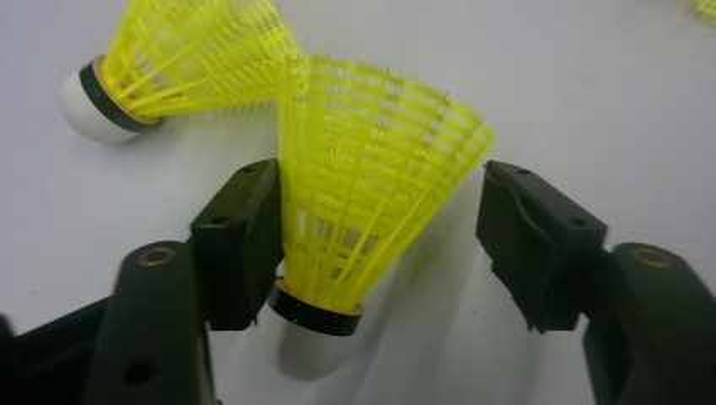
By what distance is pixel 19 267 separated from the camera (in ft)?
0.44

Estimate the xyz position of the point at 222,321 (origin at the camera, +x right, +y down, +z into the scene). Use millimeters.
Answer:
(-28, 24, 74)

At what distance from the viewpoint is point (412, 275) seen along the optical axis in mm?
121

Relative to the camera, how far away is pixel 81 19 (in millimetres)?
160

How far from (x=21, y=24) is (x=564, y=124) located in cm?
23.1

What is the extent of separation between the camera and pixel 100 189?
13.8 centimetres

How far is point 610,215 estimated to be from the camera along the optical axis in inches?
4.73

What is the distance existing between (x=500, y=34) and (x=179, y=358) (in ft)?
0.49

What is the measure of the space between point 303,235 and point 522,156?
8.5cm

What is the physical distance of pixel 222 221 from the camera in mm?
71

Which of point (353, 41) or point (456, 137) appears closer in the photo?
point (456, 137)

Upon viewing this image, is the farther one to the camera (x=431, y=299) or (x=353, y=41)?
(x=353, y=41)

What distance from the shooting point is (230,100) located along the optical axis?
131 mm

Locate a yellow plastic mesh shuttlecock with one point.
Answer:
(363, 210)

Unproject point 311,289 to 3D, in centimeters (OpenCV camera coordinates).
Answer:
(-1.1, 2.1, 8.8)

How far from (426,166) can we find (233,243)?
44 mm

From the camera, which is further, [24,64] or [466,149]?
[24,64]

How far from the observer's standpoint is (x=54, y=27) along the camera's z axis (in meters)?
0.16
